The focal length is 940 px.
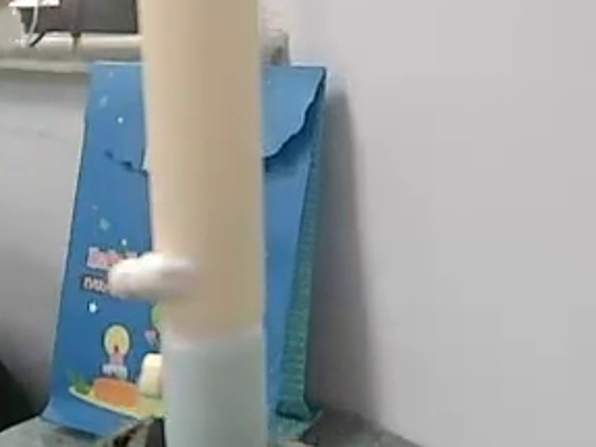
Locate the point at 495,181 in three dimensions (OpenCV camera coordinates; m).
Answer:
(0.118, -0.025, 0.573)

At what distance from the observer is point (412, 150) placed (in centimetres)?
61.0

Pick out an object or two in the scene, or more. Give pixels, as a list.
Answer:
- blue card (96, 211)

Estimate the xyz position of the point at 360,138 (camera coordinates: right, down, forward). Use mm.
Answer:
(42, -57, 639)

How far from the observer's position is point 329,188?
666 mm

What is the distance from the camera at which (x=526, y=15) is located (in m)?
0.538

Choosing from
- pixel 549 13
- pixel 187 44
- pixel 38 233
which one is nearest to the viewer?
pixel 187 44

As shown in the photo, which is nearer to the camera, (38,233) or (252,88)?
(252,88)

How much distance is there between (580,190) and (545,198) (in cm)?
2.3

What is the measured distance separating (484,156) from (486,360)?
13.3 centimetres

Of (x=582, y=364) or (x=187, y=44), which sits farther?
(x=582, y=364)

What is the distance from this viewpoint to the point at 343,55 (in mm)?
641

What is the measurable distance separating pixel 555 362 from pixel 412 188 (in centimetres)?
14.1

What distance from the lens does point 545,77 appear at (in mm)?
537

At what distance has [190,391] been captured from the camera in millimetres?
117

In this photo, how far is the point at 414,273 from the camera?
63.2 cm

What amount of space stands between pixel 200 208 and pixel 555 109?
458 millimetres

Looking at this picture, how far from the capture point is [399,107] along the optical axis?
2.008ft
